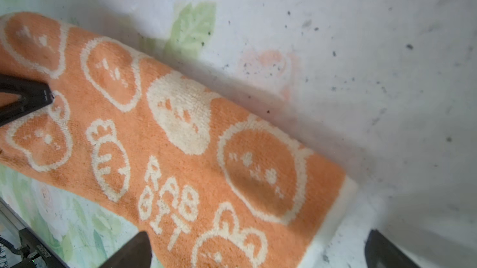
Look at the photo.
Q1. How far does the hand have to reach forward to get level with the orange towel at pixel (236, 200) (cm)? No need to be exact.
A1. 3cm.

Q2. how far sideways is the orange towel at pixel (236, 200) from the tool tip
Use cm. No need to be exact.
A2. 1cm left.

